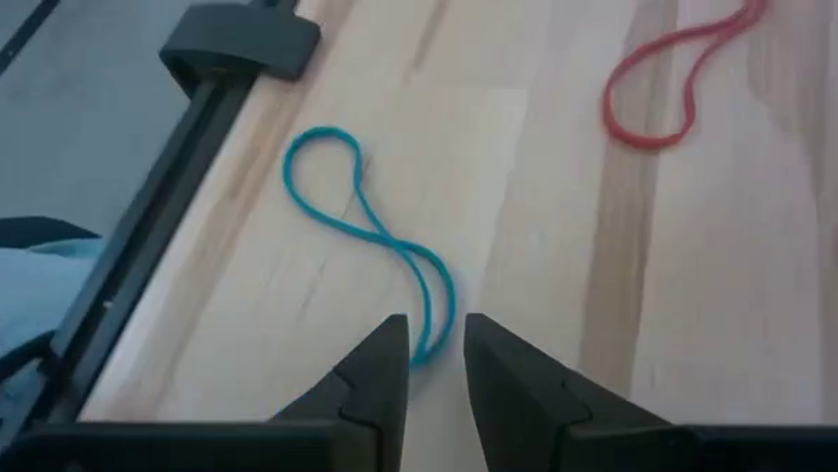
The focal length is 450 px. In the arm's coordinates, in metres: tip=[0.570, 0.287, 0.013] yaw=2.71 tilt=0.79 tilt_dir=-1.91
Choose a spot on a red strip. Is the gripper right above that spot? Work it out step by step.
Red strip: at (724, 28)
Where the gripper would land: (437, 341)
Offset right in the image: about 0.100 m
Offset up in the image: about 0.104 m
Image right, in the arm's axes = (cos(yaw), sin(yaw)) = (cos(2.71), sin(2.71)) = (-0.908, 0.418)
Image up, in the arm's axes = (-sin(yaw), cos(yaw)) = (-0.418, -0.908)
Move = offset right * image right + offset up * image up = 0.100 * (-0.908, 0.418) + 0.104 * (-0.418, -0.908) = (-0.134, -0.053) m
New position = tip + move = (0.570, 0.287) + (-0.134, -0.053) = (0.436, 0.234) m
Distance to move = sqrt((-0.134)^2 + (-0.053)^2) = 0.144 m
Lined up (within 0.02 m)? 0.144 >= 0.02, so no
